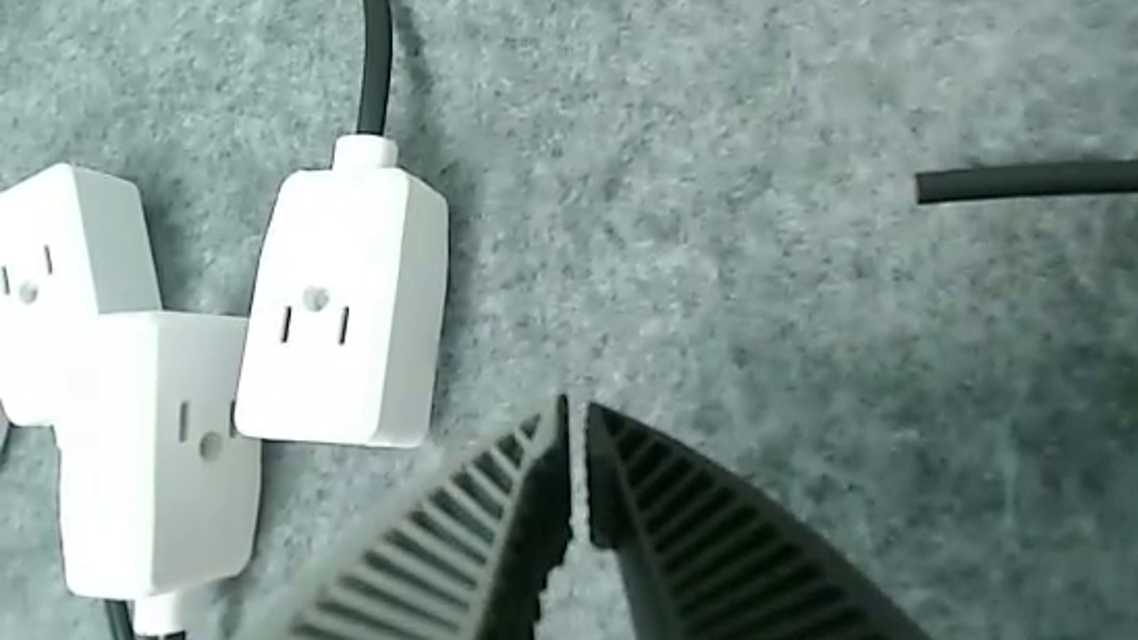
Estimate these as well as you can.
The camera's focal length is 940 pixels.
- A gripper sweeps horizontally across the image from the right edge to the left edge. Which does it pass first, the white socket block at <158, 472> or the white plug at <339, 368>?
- the white plug
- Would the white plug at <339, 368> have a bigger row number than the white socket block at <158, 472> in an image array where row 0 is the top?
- no
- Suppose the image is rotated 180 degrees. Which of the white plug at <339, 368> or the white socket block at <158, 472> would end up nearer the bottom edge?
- the white plug
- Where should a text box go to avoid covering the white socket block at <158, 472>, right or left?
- right
